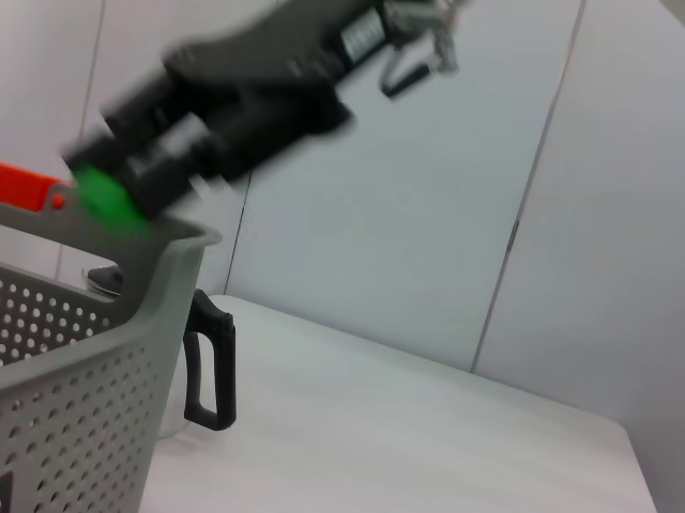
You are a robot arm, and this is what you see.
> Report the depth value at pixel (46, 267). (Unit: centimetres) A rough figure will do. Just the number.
62
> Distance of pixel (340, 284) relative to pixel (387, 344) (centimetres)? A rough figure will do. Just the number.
11
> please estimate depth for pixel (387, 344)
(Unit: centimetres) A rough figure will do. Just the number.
95
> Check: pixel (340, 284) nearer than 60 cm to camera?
No.
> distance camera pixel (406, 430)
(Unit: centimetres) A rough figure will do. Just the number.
66
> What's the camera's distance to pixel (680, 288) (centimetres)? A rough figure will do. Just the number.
83
